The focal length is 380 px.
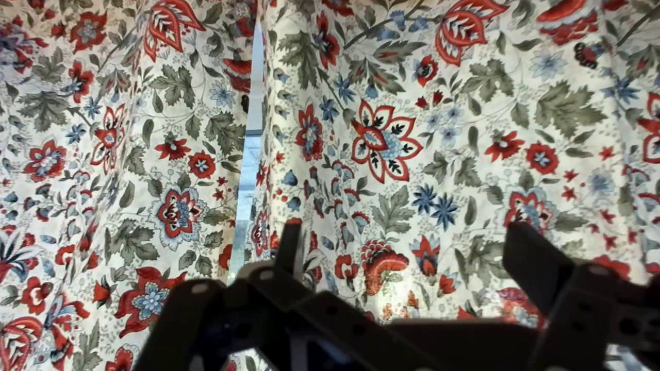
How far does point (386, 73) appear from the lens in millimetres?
306

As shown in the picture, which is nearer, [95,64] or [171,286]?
[171,286]

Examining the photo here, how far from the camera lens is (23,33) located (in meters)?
0.363

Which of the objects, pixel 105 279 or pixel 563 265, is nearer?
pixel 563 265

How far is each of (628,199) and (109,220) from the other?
12.32 inches

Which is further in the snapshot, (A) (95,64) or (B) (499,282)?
(A) (95,64)

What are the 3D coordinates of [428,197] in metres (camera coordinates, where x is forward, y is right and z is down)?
(0.267, 0.068, 0.007)

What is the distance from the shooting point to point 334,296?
97 millimetres

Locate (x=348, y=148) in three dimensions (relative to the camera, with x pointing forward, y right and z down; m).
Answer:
(0.275, 0.012, -0.028)

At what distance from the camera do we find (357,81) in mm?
296

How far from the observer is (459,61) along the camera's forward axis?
0.275 m

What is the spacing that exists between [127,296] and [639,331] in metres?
0.263

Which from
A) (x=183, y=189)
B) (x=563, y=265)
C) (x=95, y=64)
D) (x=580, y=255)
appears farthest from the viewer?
(x=95, y=64)

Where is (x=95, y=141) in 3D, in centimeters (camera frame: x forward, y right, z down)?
(33.4, -20.9, -4.0)

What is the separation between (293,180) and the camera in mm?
221

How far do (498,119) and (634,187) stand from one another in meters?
0.109

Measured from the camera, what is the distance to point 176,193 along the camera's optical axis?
0.273 metres

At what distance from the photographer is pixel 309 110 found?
246mm

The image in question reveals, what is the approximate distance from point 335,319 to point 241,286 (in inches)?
1.59

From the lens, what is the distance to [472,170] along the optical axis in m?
0.245

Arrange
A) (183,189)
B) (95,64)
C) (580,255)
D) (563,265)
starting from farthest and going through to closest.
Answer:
(95,64), (183,189), (580,255), (563,265)

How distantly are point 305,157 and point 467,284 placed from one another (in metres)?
0.127

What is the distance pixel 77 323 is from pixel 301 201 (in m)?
0.174
